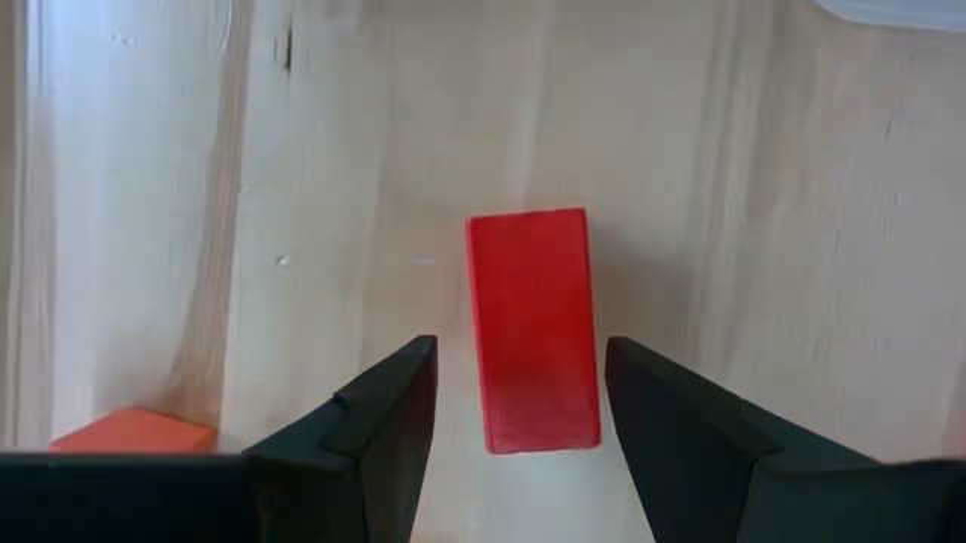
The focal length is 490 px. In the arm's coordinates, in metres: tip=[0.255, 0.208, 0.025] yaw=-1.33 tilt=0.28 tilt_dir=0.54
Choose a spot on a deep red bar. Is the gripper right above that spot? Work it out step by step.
Deep red bar: at (529, 329)
Where the gripper would land: (531, 351)
Offset right in the picture ≈ -0.001 m
Offset up in the picture ≈ 0.005 m
Picture right, in the arm's axes = (cos(yaw), sin(yaw)) = (cos(-1.33), sin(-1.33)) = (0.238, -0.971)
Picture up, in the arm's axes = (-sin(yaw), cos(yaw)) = (0.971, 0.238)
Move = offset right * picture right + offset up * picture up = -0.001 * (0.238, -0.971) + 0.005 * (0.971, 0.238) = (0.005, 0.002) m
New position = tip + move = (0.255, 0.208) + (0.005, 0.002) = (0.260, 0.210) m
Length of the move = sqrt(0.005^2 + 0.002^2) = 0.005 m
Lined up (within 0.02 m)? 0.005 < 0.02, so yes
